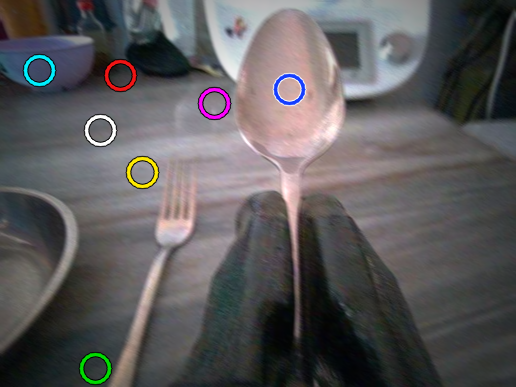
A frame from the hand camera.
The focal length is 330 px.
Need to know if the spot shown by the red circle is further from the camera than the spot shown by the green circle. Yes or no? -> Yes
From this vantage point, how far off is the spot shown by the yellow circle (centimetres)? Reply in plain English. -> Estimated at 27.1 cm.
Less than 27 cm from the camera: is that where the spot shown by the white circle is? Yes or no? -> No
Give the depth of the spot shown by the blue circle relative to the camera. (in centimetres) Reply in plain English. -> It's 12.2 cm away.
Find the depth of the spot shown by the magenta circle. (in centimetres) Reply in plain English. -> Roughly 43.4 cm.
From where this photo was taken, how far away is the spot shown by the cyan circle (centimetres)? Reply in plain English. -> I'd estimate 43.8 cm.
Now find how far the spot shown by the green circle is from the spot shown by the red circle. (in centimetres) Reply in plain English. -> ~52.3 cm
